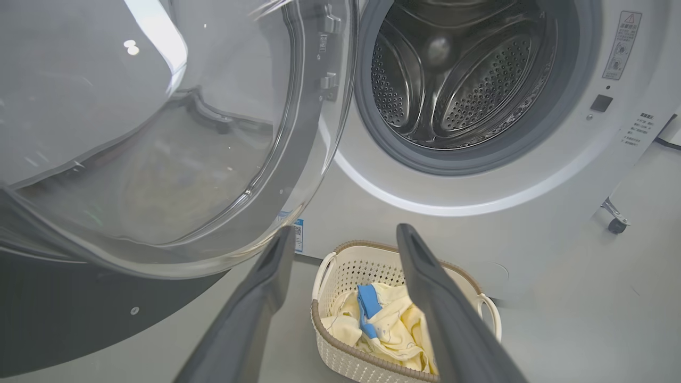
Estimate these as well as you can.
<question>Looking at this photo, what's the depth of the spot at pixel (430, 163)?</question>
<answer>About 17.1 in</answer>
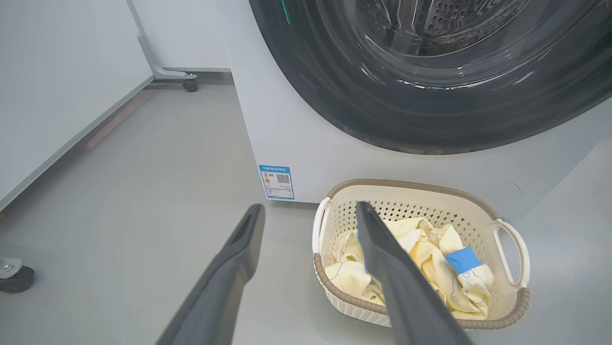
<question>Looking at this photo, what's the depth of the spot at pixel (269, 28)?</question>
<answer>About 10.4 in</answer>
